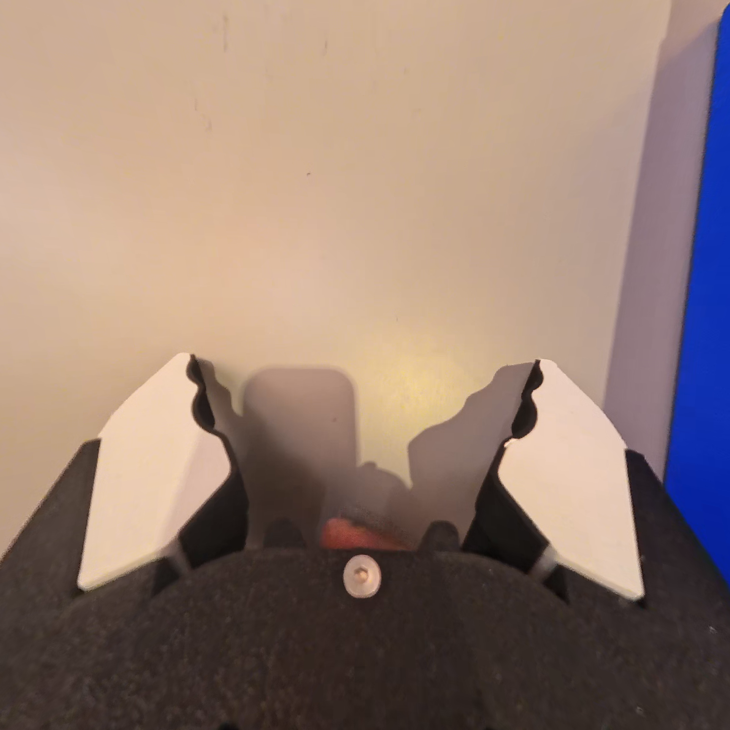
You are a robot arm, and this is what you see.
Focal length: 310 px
- distance from camera to the blue panel near column 707, row 237 (cm)? Just the number.
= 13.1
- What's the z-distance of the spot at column 658, row 282 from the camera (cm)? Just the number.
= 13.7
- Is it the case that the spot at column 524, row 474 is closer to the camera than the spot at column 129, row 241?
= yes
